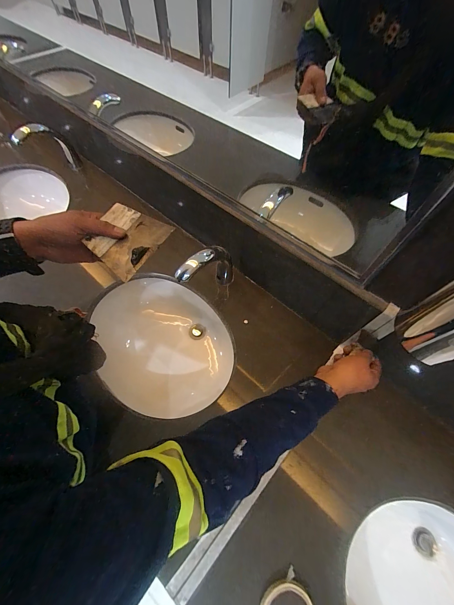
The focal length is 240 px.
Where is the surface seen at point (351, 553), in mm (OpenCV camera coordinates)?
(273, 552, 531)

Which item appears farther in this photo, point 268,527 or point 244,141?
point 244,141

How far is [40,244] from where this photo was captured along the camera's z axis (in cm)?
33.6

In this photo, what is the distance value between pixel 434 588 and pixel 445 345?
0.644m

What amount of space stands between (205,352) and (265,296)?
0.927ft

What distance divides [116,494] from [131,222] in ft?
1.143

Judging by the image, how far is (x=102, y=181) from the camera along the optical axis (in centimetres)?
99.4

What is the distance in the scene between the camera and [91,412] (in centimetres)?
47.1

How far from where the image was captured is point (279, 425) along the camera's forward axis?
1.089 ft

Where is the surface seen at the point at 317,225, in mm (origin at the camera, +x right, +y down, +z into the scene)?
(346, -293, 941)

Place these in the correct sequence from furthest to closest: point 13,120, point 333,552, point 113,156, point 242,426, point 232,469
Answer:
point 13,120 > point 113,156 > point 333,552 > point 242,426 > point 232,469

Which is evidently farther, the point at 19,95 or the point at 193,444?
the point at 19,95

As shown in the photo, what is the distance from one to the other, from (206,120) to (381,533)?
1.659 meters

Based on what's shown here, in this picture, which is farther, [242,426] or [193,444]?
[242,426]

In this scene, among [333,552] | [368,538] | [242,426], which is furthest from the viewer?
[368,538]

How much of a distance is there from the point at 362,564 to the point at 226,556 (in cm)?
32.9

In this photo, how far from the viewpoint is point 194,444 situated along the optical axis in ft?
0.990

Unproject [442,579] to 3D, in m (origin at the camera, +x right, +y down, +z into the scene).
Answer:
(0.483, 0.625, 0.549)

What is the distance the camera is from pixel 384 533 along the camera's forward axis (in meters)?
0.578

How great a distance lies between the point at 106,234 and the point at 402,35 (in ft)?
2.633

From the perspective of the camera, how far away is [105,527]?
0.220 m

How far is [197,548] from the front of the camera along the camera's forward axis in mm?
434

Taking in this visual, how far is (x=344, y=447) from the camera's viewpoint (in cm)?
53.0
